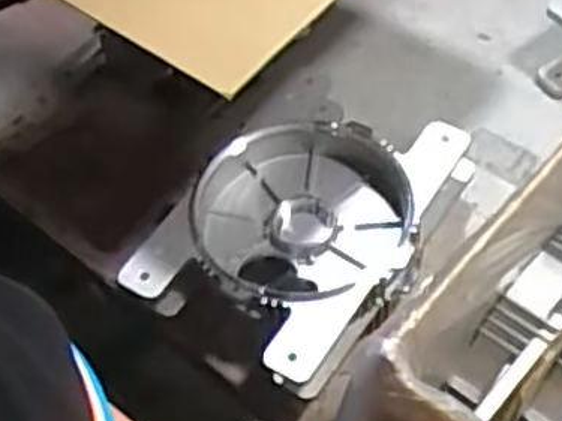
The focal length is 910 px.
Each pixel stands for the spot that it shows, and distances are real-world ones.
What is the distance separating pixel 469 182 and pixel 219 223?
23.2 centimetres

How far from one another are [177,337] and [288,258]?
0.121 m

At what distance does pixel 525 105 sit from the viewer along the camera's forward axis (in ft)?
2.941

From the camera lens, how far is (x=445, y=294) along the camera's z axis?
46.9 cm

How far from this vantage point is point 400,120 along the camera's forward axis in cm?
89.7

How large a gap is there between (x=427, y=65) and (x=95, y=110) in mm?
343

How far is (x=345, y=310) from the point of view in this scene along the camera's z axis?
69.1 centimetres

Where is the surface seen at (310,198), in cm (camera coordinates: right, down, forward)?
(2.6, -1.0, 78.6)

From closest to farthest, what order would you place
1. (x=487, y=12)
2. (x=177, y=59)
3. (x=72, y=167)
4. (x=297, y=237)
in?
(x=177, y=59), (x=297, y=237), (x=72, y=167), (x=487, y=12)

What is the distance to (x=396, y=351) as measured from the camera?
451mm

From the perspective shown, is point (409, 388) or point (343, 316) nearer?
point (409, 388)

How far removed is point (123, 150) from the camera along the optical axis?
91.0cm

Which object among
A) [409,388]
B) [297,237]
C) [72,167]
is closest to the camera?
[409,388]

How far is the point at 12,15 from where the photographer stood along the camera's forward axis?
1014 millimetres

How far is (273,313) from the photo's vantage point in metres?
0.696

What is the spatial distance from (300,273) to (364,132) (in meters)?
0.138

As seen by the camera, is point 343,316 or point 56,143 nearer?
point 343,316

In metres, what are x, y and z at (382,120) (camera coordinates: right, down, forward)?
(0.101, -0.089, 0.898)

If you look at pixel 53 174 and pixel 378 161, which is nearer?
pixel 378 161

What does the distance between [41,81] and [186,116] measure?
15.9 cm

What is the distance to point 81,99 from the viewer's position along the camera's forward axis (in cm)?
93.0

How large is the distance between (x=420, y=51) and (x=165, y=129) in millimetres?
277

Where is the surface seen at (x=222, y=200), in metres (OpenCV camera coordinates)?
(-0.052, -0.009, 0.807)
